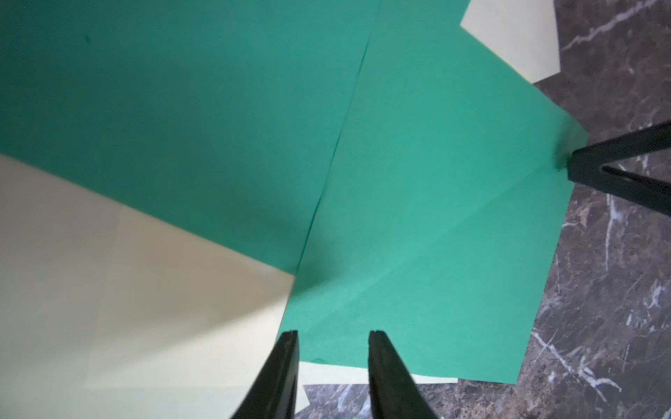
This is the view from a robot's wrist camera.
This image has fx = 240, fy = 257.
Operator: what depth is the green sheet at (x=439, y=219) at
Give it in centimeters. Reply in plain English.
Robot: Roughly 14.0 centimeters from the viewpoint.
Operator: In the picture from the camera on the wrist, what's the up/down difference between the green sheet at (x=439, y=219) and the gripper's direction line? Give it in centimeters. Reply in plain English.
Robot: Go 2.0 centimeters up.
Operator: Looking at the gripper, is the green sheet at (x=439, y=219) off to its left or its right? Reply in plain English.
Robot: Right, judging by the image.
